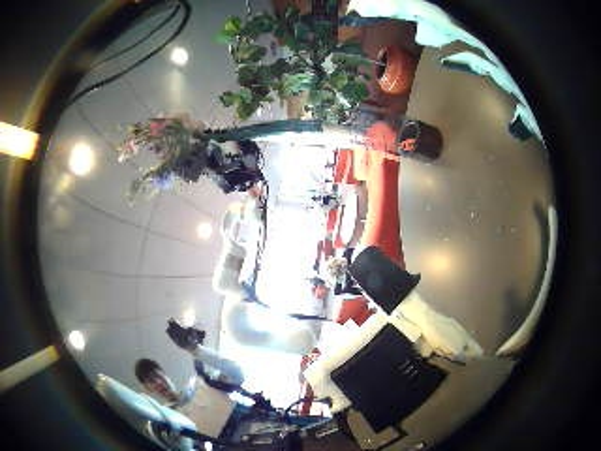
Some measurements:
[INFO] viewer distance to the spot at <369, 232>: 40 inches
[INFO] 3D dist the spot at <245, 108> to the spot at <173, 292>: 96 inches
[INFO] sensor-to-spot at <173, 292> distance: 56 inches
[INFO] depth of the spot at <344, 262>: 45 inches
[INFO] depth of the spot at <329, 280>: 47 inches
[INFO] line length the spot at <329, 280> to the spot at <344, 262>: 9 inches
